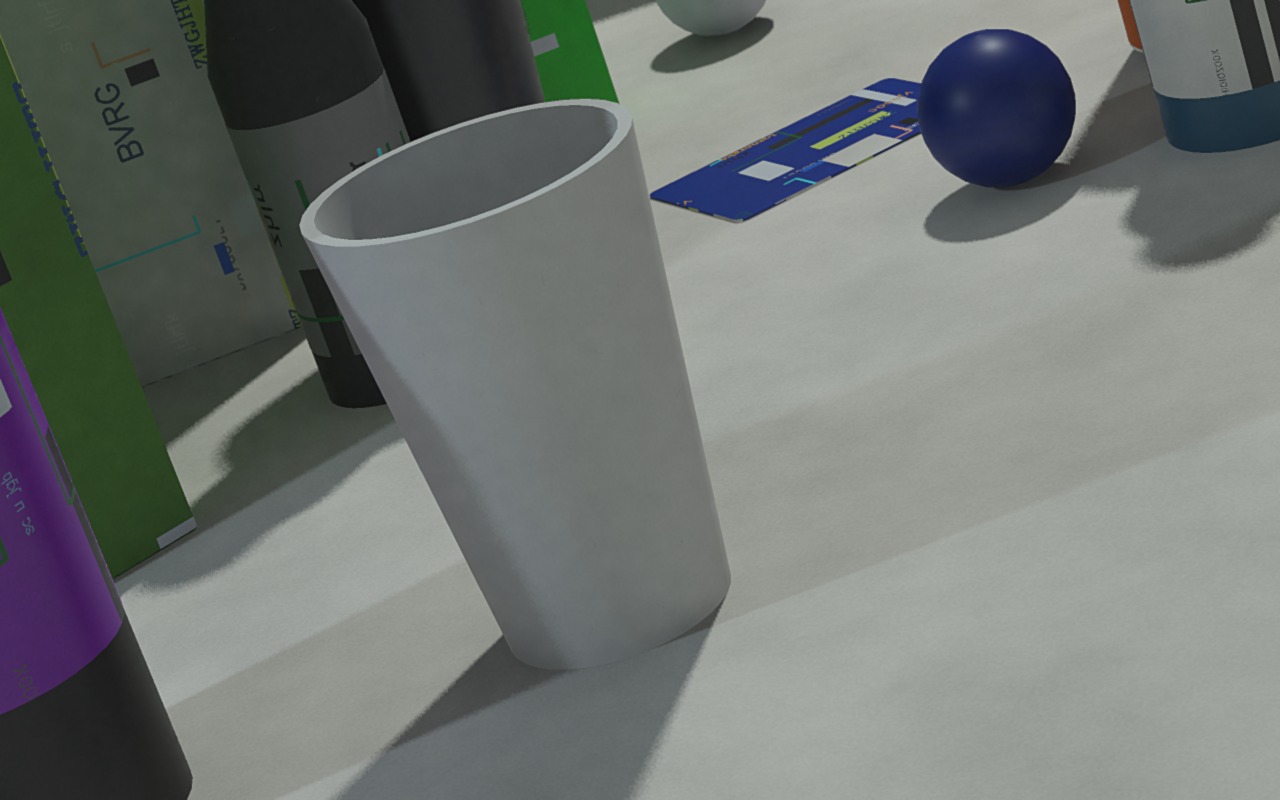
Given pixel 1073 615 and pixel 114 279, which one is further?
pixel 114 279

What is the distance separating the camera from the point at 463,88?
2.885 feet

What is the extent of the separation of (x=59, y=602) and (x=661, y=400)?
125mm

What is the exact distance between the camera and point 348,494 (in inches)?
32.01

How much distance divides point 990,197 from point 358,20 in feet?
0.553

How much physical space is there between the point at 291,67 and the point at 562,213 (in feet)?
0.681

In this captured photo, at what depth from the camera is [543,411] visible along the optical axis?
654 millimetres

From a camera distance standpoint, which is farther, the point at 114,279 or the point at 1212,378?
the point at 114,279

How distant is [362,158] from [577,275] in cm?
20.7

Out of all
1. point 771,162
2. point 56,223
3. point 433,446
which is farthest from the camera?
point 771,162

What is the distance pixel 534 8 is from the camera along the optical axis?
1.004 meters

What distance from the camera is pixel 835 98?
98.3 cm

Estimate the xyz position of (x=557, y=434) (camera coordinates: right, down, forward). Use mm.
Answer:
(-16, 7, 657)

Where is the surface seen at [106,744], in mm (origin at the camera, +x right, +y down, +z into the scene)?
(-106, 68, 663)

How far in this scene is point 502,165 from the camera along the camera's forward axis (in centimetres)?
69.9

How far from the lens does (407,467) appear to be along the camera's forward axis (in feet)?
2.682

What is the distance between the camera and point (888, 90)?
971 mm
